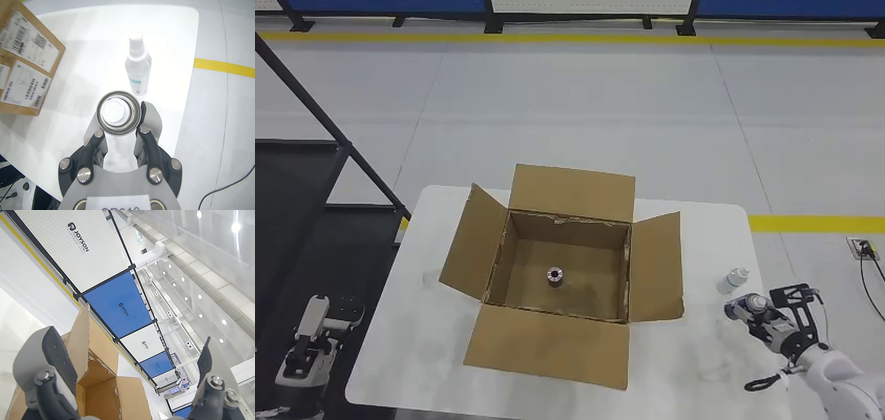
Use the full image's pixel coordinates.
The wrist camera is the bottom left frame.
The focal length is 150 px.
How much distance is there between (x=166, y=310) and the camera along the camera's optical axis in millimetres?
7724

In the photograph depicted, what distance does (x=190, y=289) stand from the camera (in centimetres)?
761.6

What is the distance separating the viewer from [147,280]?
8.471 meters

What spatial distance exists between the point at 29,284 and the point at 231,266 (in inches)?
252.22

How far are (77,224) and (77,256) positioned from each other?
16.33 inches

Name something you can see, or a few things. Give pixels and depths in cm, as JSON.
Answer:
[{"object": "box", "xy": [103, 391], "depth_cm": 60.1}]

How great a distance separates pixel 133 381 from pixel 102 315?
2.602 meters

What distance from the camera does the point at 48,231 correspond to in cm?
209.2

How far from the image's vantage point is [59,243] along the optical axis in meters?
2.204

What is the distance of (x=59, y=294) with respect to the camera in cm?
228.6

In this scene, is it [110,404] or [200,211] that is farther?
[200,211]

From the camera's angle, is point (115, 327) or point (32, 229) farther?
point (115, 327)

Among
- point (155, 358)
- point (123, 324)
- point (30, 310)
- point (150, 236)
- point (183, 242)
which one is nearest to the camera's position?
point (30, 310)

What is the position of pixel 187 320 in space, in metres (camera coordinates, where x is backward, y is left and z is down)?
(-7.797, -3.128, 0.263)

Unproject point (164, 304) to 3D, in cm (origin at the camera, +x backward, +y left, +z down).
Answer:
(-786.4, -189.5, -53.3)

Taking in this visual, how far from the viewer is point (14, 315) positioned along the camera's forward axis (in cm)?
50.4

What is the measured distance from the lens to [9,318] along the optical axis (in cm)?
48.2

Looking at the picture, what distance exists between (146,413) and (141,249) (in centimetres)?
882.7
